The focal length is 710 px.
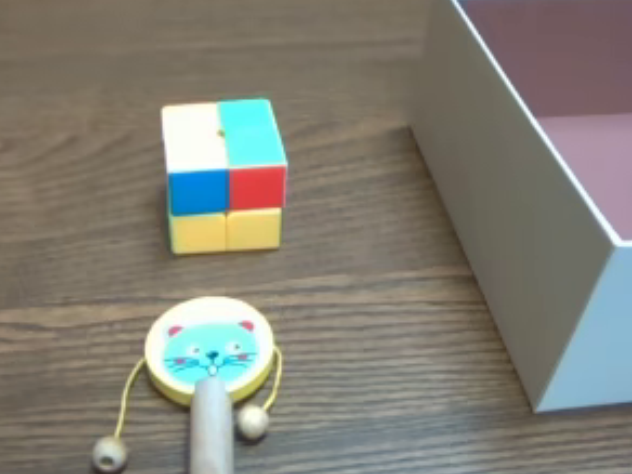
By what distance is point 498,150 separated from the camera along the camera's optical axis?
28.0cm

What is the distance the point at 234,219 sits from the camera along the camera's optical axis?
307 millimetres

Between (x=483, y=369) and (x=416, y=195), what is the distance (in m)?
0.105

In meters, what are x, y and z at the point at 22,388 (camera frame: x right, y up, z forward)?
(-0.111, -0.057, 0.265)

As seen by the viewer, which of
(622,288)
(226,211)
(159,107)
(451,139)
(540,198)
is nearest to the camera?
(622,288)

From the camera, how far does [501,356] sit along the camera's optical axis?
291 mm

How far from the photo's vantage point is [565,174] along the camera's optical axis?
231 millimetres

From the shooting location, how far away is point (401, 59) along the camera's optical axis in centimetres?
45.4

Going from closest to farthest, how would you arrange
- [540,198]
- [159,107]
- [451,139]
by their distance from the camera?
[540,198] < [451,139] < [159,107]

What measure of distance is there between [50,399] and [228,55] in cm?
25.9

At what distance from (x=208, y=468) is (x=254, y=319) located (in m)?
0.068

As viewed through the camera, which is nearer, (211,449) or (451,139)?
(211,449)

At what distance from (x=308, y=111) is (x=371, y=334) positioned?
0.162 m

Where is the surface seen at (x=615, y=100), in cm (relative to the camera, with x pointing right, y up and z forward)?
(17.4, 8.0, 41.0)

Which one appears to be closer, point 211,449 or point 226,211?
point 211,449

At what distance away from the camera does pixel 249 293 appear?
0.306 m

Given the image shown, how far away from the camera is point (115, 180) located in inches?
13.90

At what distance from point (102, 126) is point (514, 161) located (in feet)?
0.752

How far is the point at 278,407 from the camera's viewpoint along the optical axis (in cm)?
26.8

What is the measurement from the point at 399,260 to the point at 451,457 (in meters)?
0.097

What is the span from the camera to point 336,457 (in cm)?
25.5

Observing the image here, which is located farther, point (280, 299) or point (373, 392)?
point (280, 299)

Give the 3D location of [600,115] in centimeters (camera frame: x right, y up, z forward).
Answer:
(16.7, 7.2, 41.6)
